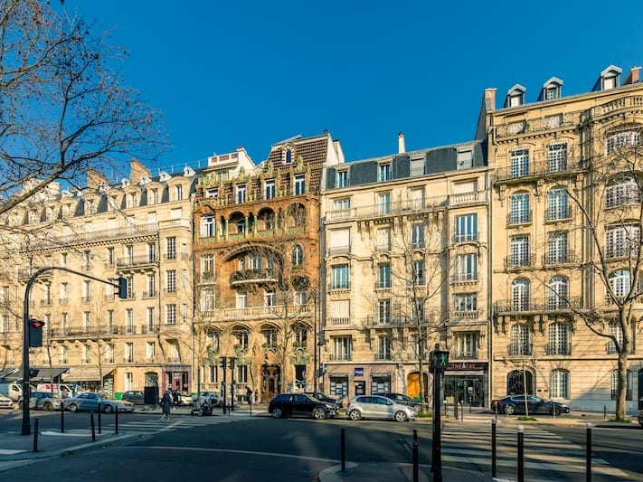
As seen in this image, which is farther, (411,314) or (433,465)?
(411,314)

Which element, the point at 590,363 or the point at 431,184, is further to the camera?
the point at 431,184

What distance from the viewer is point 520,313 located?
33900 mm

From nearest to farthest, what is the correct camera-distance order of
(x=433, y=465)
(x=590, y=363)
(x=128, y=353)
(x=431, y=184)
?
1. (x=433, y=465)
2. (x=590, y=363)
3. (x=431, y=184)
4. (x=128, y=353)

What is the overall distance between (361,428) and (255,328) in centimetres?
2265

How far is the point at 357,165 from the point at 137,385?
86.5 ft

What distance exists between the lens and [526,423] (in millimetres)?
23572

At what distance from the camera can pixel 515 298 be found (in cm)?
3487

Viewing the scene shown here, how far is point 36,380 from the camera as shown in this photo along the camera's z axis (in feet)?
139

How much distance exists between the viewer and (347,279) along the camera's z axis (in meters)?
39.3

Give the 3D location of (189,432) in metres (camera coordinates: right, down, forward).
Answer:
(-4.58, 6.65, 18.14)

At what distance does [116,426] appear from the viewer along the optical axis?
1760 cm

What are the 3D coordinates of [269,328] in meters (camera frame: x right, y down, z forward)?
(-4.10, 6.97, 41.55)

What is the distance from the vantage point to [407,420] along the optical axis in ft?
79.1

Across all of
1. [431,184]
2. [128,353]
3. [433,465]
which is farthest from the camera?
[128,353]

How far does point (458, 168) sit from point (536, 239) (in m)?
7.50

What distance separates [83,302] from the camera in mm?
47781

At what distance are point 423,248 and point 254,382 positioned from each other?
1697 centimetres

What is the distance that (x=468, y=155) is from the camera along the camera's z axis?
126ft

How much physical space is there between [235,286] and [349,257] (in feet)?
34.2

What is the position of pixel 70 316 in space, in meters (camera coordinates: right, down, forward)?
(-23.08, 6.91, 48.09)

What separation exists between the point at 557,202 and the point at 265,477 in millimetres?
30251
